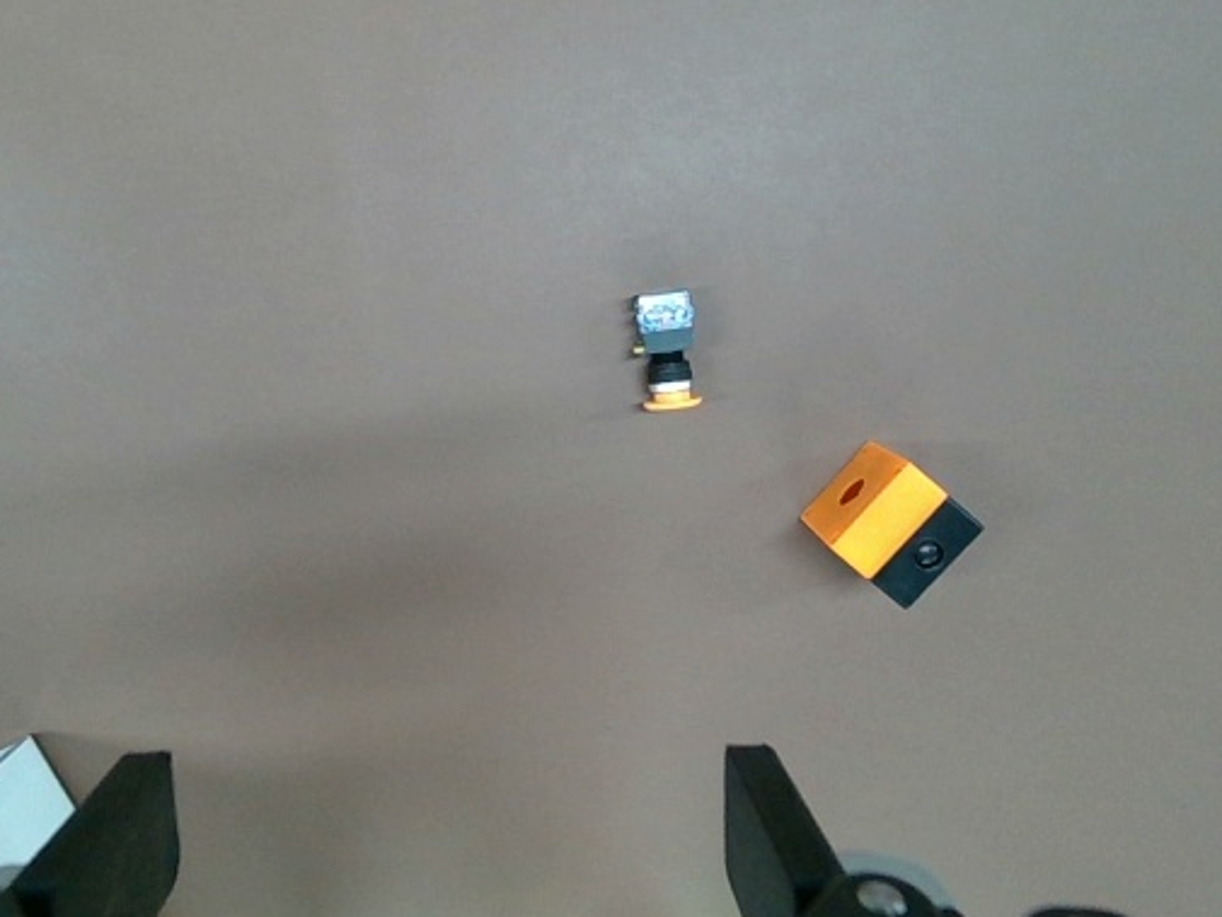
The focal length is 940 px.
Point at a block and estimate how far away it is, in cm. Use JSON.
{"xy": [879, 516], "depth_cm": 57.4}
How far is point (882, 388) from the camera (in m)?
0.633
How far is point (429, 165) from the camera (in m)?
0.620
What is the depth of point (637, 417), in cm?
64.4
